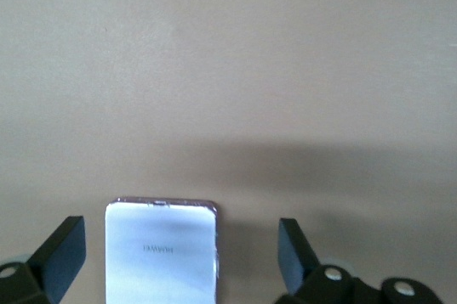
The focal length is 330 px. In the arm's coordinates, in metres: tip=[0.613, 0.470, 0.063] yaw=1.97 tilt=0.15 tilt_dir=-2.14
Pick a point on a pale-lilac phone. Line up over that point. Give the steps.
Pale-lilac phone: at (162, 250)
Where the gripper would land: (198, 192)
Gap right in the picture ≈ -0.024 m
Gap up in the picture ≈ -0.036 m
Picture right, in the arm's axes = (cos(yaw), sin(yaw)) = (cos(1.97), sin(1.97)) = (-0.389, 0.921)
Picture up, in the arm's axes = (-sin(yaw), cos(yaw)) = (-0.921, -0.389)
Move = gap right × picture right + gap up × picture up = -0.024 × (-0.389, 0.921) + (-0.036) × (-0.921, -0.389) = (0.042, -0.008) m
Target = tip + move = (0.613, 0.470) + (0.042, -0.008) = (0.655, 0.462) m
Distance to move = √(0.042² + (-0.008)²) = 0.043 m
Lined up already (within 0.02 m)? 0.043 ≥ 0.02, so no
